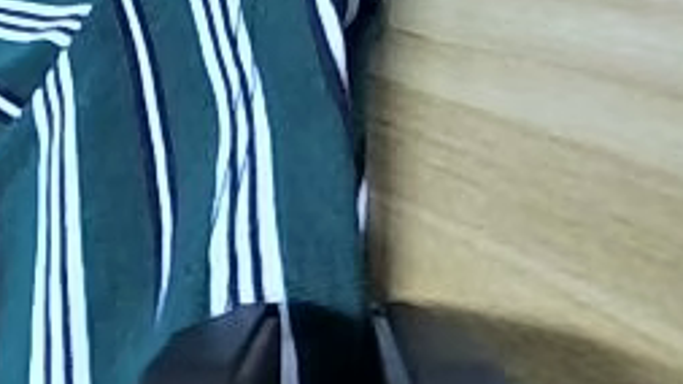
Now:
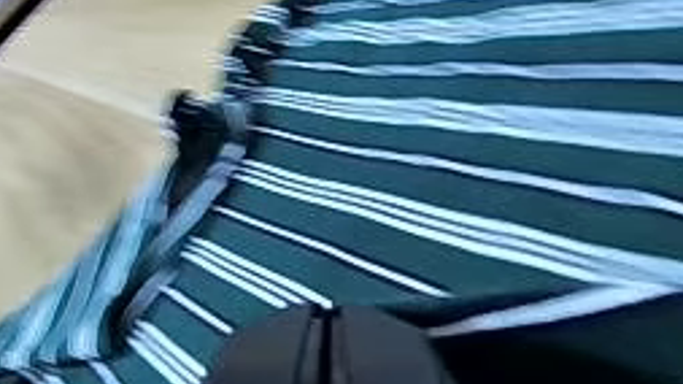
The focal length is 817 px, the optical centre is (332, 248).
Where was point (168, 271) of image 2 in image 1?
out of view
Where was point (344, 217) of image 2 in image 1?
out of view
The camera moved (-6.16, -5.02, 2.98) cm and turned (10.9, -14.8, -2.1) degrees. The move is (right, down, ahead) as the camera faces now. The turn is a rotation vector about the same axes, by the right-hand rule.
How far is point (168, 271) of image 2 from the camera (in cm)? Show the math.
Match in image 1: out of view, so can't triangulate
Depth ≈ 31.0 cm
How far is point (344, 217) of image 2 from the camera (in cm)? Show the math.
Match in image 1: out of view, so can't triangulate
Depth ≈ 25.6 cm
